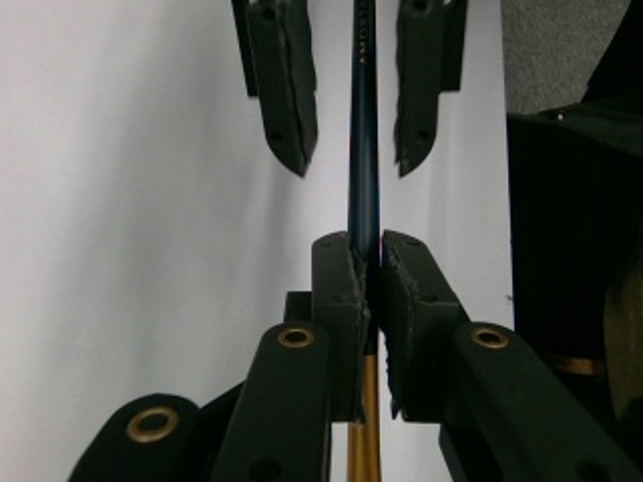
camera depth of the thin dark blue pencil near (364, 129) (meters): 0.095
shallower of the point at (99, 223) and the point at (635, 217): point at (99, 223)
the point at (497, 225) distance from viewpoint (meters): 0.196
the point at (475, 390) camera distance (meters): 0.061
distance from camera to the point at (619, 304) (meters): 0.272
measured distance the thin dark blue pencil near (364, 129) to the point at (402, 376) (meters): 0.052
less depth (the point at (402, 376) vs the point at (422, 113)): point at (402, 376)
